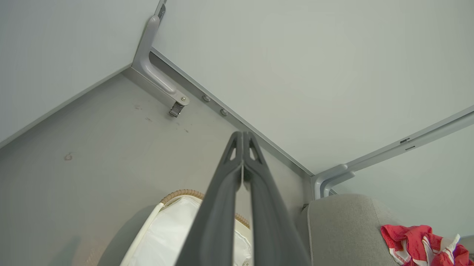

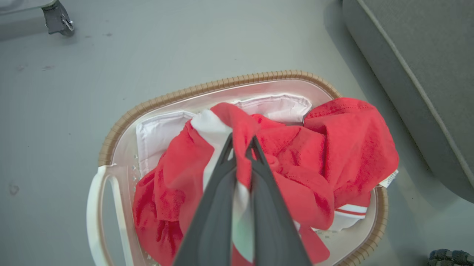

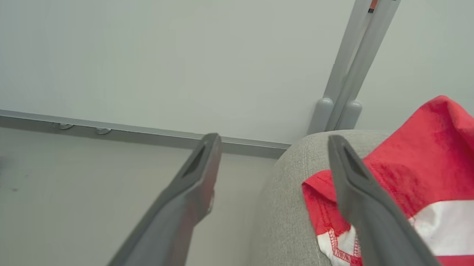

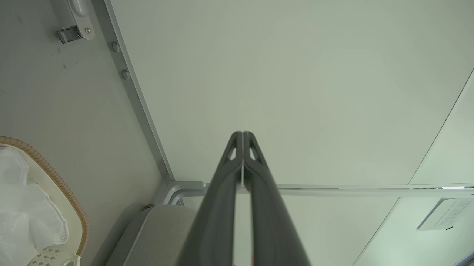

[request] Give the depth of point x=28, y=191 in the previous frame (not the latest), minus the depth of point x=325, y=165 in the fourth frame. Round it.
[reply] -14 cm
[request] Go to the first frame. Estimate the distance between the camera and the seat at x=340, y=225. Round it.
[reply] 54 cm
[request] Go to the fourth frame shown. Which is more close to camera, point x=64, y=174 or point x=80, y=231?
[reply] point x=80, y=231
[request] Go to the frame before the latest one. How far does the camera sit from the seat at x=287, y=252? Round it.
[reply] 26 cm
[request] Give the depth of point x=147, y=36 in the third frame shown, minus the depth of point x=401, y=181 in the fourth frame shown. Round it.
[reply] -22 cm
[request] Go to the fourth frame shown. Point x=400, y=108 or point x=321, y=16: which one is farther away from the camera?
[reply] point x=400, y=108
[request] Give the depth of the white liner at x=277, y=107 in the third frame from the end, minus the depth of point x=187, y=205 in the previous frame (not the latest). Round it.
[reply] 21 cm
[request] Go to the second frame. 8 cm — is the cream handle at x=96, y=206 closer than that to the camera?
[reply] no
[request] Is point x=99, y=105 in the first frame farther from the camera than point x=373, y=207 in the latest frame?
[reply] no
